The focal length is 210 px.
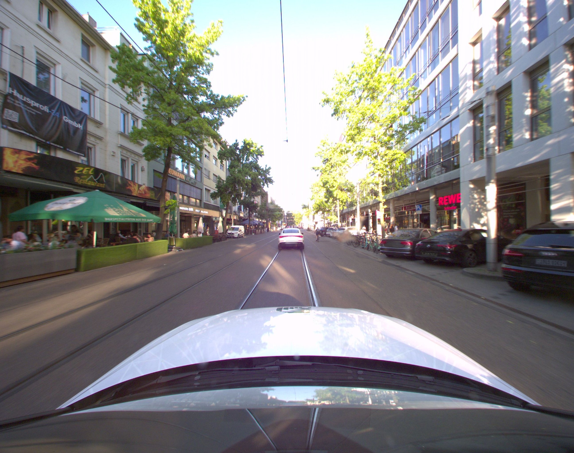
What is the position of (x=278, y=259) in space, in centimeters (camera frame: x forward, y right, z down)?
(1005, -56, 160)

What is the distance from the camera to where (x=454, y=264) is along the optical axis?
28.4ft

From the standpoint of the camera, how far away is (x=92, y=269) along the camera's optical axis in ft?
28.1

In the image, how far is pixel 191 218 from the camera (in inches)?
1098

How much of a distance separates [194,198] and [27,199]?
1796 cm

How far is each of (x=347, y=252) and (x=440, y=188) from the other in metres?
8.33

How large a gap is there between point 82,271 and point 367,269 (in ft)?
35.4

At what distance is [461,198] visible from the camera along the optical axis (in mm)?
11668

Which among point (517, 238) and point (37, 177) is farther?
point (37, 177)

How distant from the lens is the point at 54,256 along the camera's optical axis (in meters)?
7.28

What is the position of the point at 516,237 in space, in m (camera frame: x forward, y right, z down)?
(5.09, 5.35, 0.28)

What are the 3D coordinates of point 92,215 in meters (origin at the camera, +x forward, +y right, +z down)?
(8.61, -7.96, -0.39)

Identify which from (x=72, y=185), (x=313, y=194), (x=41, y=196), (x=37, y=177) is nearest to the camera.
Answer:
(x=37, y=177)

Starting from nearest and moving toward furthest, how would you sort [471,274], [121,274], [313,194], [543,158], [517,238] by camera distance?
1. [517,238]
2. [471,274]
3. [121,274]
4. [543,158]
5. [313,194]

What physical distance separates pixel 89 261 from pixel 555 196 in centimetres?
1737

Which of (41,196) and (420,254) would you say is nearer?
(420,254)

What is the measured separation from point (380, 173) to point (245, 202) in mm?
31448

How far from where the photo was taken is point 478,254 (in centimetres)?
806

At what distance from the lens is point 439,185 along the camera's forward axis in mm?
14163

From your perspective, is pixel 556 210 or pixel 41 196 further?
pixel 41 196

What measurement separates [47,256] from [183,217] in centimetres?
2179

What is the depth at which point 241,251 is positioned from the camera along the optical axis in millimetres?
13596

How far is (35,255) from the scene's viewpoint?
22.1ft
